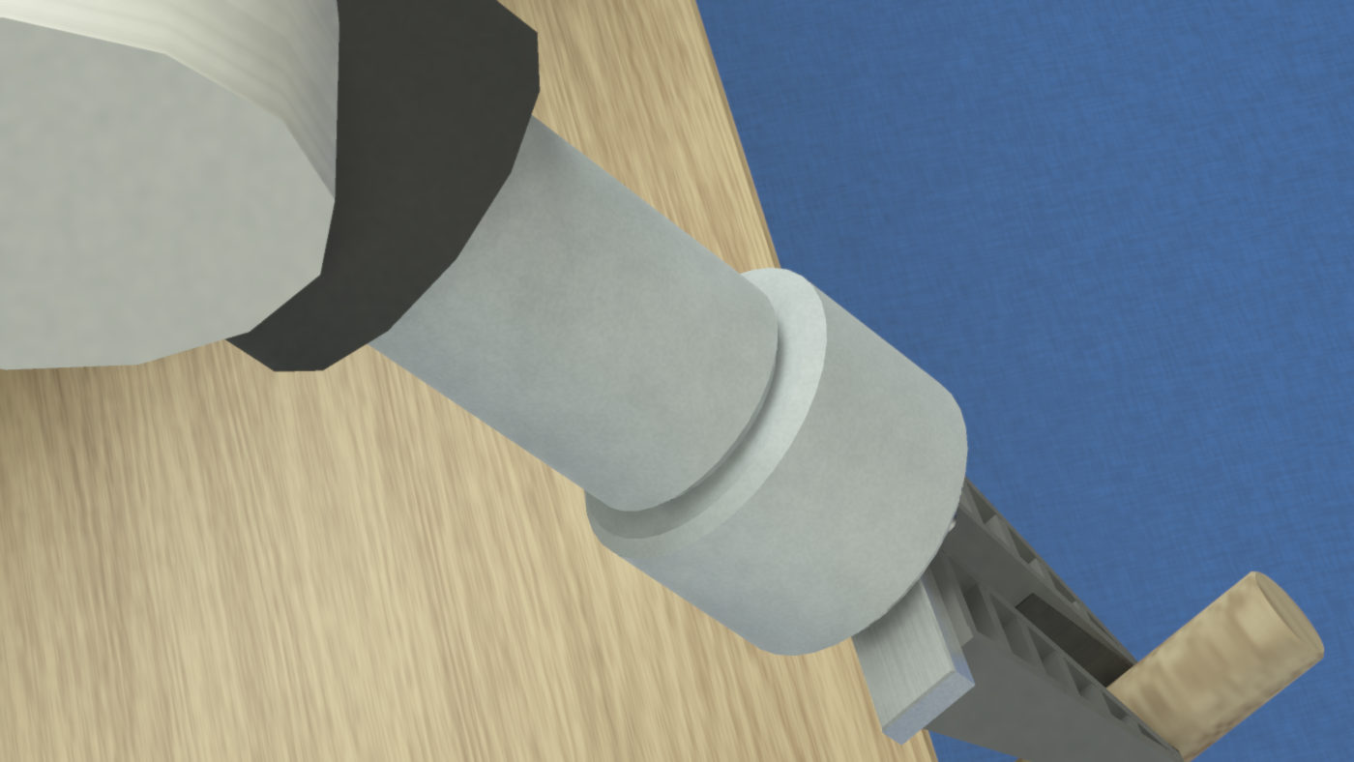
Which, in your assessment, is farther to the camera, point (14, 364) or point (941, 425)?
point (941, 425)

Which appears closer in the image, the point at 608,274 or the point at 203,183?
the point at 203,183

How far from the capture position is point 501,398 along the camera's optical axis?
419 millimetres

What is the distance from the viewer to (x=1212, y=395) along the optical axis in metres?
1.494

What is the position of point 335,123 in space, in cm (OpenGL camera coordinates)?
(-4.8, 3.6, -36.3)

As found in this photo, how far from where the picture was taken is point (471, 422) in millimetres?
677

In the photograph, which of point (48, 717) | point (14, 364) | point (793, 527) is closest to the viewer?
point (14, 364)

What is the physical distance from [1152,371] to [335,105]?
1182 mm

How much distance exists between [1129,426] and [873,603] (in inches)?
41.75

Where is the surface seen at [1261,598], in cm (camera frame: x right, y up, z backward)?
(11.2, -4.2, -50.1)

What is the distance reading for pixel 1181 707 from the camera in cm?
50.6

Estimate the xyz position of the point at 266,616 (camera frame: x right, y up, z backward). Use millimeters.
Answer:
(-103, -59, -650)

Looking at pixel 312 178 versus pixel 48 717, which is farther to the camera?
pixel 48 717

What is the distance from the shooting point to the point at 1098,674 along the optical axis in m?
0.524

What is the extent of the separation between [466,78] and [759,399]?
0.263ft

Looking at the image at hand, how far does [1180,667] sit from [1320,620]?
0.959 m

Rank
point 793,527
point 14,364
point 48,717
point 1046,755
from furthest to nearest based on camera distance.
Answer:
point 48,717
point 1046,755
point 793,527
point 14,364

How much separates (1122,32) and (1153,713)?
115.8cm

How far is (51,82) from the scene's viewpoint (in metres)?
0.331

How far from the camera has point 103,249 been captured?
1.204 feet

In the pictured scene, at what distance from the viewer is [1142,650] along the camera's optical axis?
141.9cm

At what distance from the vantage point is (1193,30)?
1617 millimetres

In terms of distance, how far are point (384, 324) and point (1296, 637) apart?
8.01 inches
